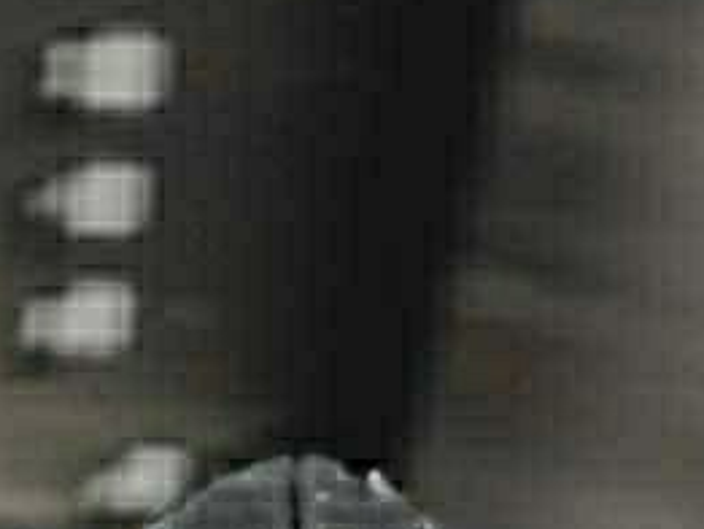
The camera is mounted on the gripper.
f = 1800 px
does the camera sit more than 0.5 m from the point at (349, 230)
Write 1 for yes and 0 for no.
1
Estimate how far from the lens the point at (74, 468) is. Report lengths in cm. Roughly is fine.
62 cm
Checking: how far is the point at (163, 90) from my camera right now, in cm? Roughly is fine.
58 cm
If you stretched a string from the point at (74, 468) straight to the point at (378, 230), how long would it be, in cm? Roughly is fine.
18 cm
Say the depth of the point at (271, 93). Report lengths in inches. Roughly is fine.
25 in
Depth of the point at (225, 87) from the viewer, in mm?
614 mm
